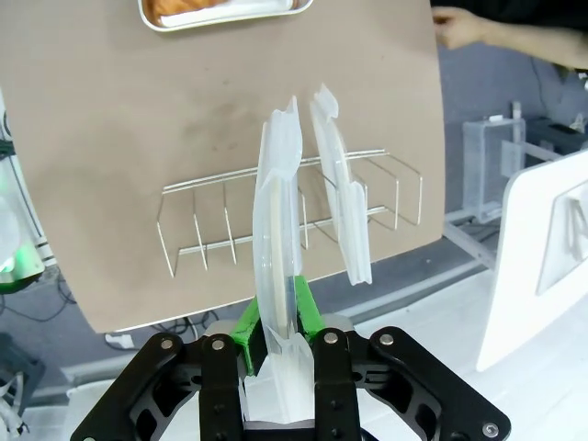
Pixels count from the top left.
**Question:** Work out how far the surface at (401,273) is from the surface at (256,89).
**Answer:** 1551 mm.

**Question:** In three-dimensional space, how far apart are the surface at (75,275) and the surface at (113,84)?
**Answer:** 264 mm.

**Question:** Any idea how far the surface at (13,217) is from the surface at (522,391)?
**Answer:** 1753 mm.

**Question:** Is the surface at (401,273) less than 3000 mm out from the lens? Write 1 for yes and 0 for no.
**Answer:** 1

